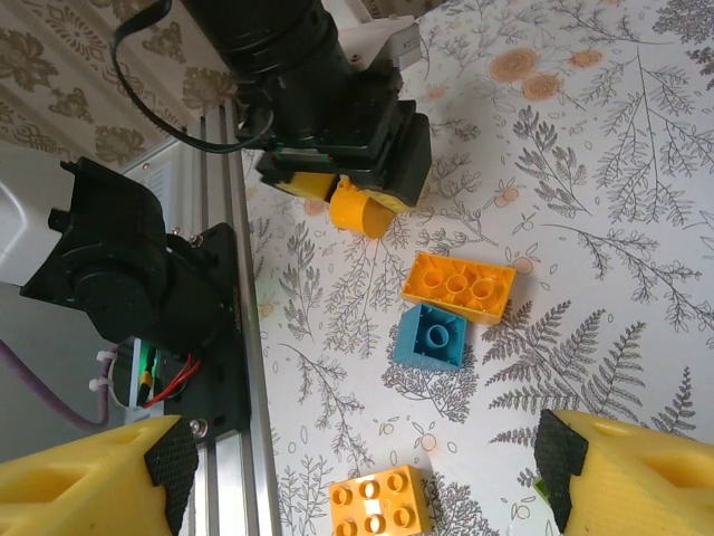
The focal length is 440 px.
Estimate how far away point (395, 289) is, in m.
0.306
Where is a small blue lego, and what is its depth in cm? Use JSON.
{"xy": [432, 334], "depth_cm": 26.0}
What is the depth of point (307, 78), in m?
0.213
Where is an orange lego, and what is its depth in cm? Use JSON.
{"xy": [383, 503], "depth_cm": 22.2}
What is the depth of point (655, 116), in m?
0.285
